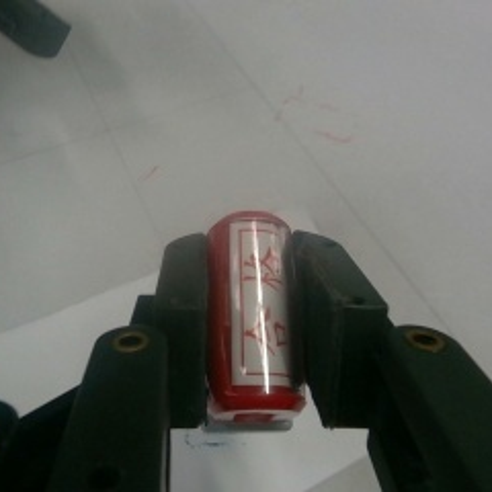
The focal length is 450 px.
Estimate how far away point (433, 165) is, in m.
0.23
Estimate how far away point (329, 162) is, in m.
0.23
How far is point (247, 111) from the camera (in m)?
0.26
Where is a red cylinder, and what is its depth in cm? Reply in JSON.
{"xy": [255, 378], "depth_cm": 8.6}
